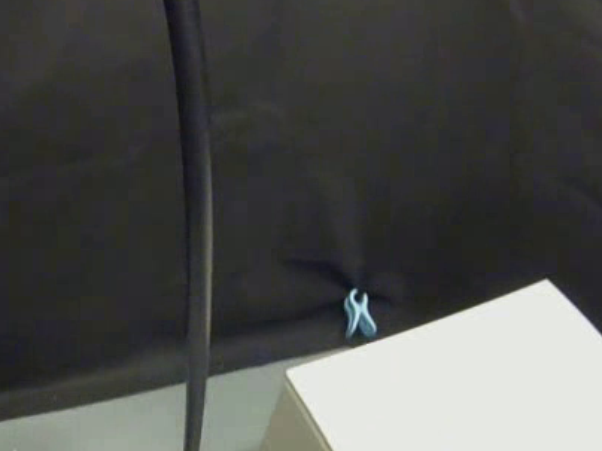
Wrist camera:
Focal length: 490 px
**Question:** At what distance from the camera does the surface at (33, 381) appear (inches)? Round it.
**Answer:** Maybe 35in.

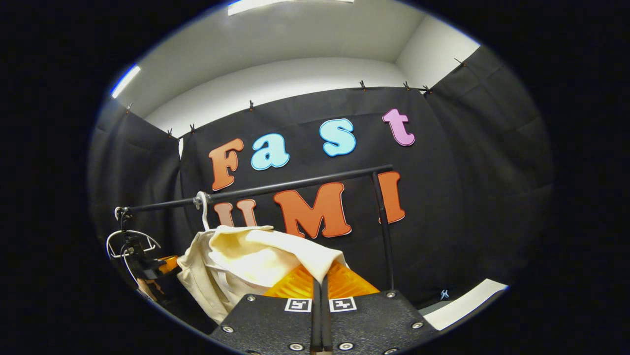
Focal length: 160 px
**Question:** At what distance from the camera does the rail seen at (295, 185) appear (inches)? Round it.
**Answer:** Maybe 13in.

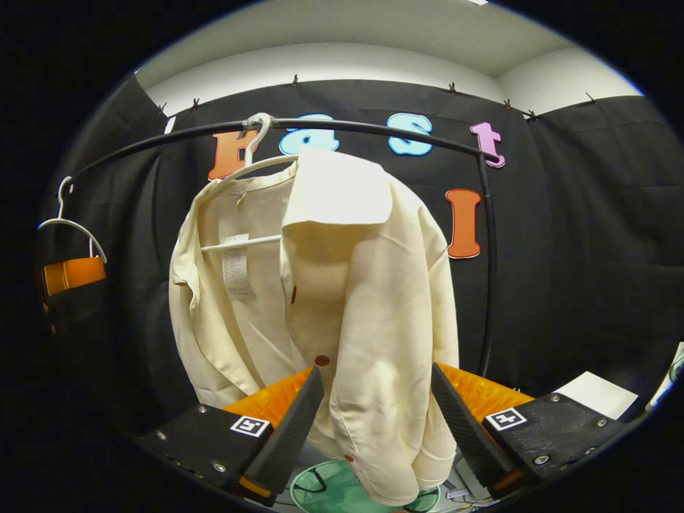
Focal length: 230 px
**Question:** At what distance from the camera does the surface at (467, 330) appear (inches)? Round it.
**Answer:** Maybe 35in.

